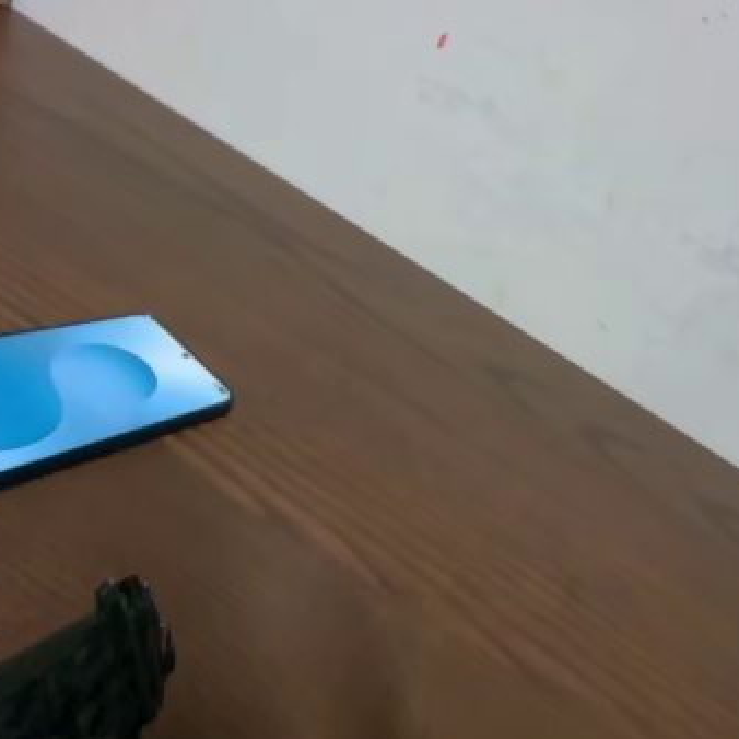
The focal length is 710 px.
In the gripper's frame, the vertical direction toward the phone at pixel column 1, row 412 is down.
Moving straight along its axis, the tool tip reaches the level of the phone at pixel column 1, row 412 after 0.18 meters.
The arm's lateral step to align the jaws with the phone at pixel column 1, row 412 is 0.18 meters to the left.
